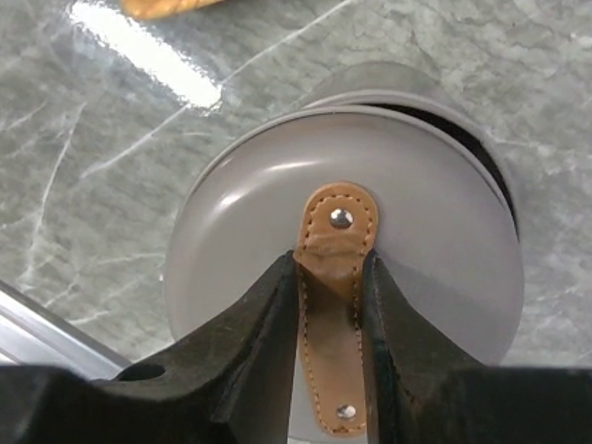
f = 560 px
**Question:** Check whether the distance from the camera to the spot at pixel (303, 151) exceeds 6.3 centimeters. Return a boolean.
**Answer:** True

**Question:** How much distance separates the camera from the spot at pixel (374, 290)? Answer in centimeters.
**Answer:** About 11.6 centimeters.

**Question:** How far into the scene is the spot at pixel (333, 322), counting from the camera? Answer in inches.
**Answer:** About 3.8 inches.

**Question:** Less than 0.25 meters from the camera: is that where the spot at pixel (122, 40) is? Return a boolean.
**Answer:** False

